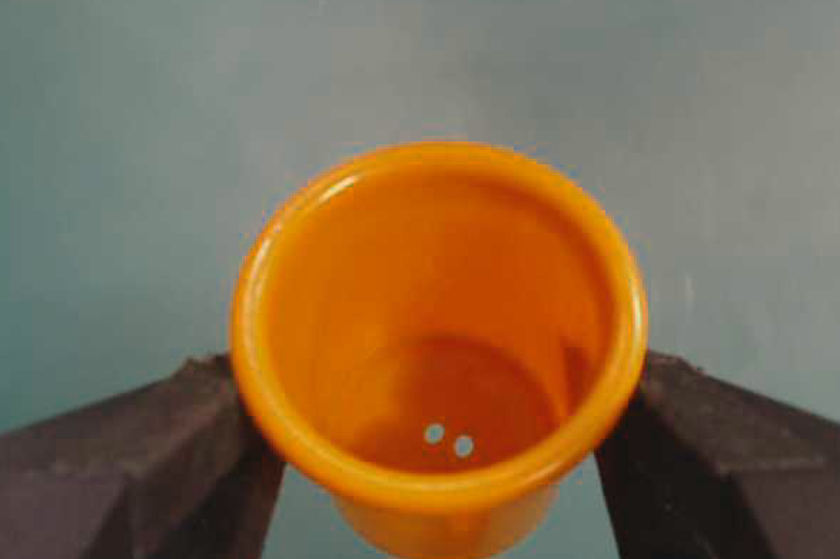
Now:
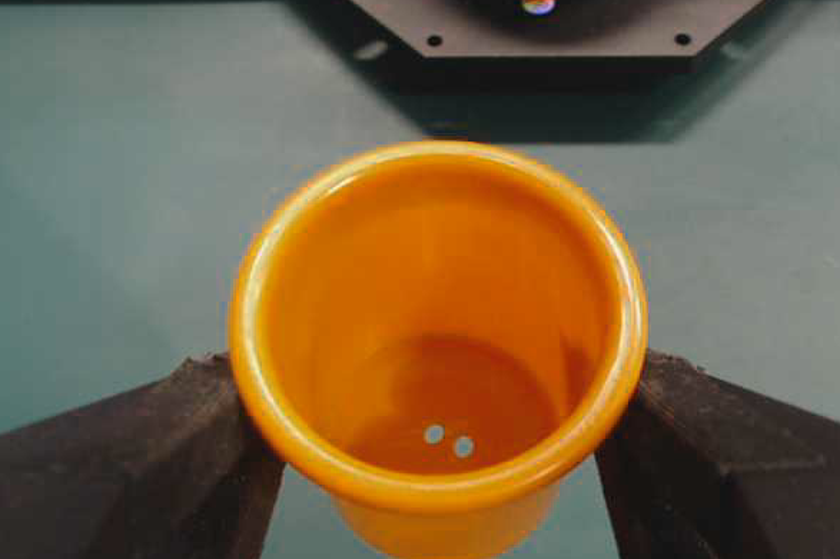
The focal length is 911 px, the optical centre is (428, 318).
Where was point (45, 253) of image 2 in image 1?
[144, 68]
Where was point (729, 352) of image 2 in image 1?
[705, 127]
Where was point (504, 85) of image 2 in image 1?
out of view
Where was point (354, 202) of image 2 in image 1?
moved
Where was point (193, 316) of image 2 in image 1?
[270, 110]
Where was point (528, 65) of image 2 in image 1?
out of view
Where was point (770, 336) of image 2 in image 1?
[739, 116]
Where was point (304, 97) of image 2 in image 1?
out of view
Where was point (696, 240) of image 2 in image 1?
[680, 49]
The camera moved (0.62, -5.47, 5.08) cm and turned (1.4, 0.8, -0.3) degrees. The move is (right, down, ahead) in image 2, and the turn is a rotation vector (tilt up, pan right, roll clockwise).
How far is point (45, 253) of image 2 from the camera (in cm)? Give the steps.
Match in image 1: (144, 68)
Lens distortion: small
With the camera's turn undone = (144, 68) rotated by (-1.4, -0.8, 0.3) degrees = (133, 89)
Parallax in y = 89 - 253 = -164 px
Pixels from centre = 89 - 318 = -229 px
Depth = (focal length × move down - pixels from centre × move ahead) / parallax = (911 × (-5.47) - (-229) × 5.08) / (-164) = (-4983.17 - (-1163.32)) / (-164) = -3819.85 / (-164) = 23.3 cm
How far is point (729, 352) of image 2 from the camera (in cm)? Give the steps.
Match in image 1: (705, 127)
Lens distortion: small
With the camera's turn undone = (705, 127) rotated by (-1.4, -0.8, 0.3) degrees = (691, 152)
Parallax in y = 152 - 352 = -200 px
Pixels from centre = 152 - 318 = -166 px
Depth = (focal length × move down - pixels from centre × move ahead) / parallax = (911 × (-5.47) - (-166) × 5.08) / (-200) = (-4983.17 - (-843.28)) / (-200) = -4139.89 / (-200) = 20.7 cm
